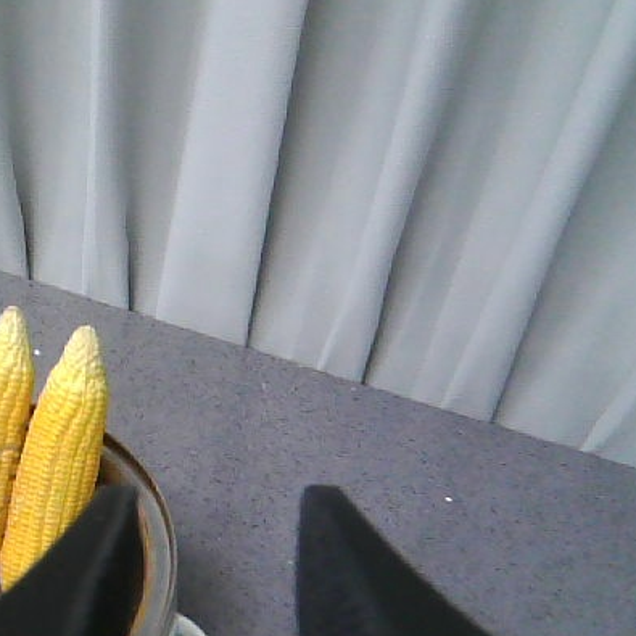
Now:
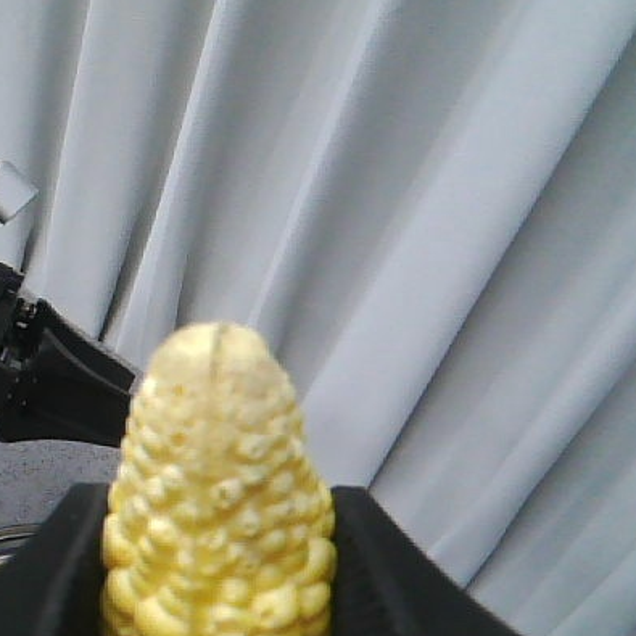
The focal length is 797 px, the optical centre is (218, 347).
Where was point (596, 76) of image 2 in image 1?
out of view
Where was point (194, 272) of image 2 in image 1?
[20, 152]
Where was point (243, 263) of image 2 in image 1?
[65, 127]
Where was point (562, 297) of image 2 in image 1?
[368, 60]
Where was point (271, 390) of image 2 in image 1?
moved
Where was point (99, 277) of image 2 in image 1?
out of view
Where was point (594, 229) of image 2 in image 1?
out of view
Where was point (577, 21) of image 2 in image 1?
out of view
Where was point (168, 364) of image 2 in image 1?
moved
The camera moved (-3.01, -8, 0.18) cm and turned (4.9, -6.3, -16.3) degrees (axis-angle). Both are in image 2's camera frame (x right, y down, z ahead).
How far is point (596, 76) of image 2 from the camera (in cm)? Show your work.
In image 1: out of view, so can't triangulate
Estimated depth ≈ 51.8 cm
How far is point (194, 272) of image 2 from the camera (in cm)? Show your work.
In image 1: (20, 152)
Lens distortion: small
Without the rotation = (20, 152) rotated by (-4.9, 6.3, 16.3) degrees = (163, 191)
Parallax in y = 191 − 272 = -81 px
Pixels from centre = 191 − 347 = -156 px
Depth = (focal length × move down − pixels from centre × move ahead) / parallax = (797 × (-8) − (-156) × 0.18) / (-81) = (-6376 − (-28.08)) / (-81) = -6347.92 / (-81) = 78.4 cm
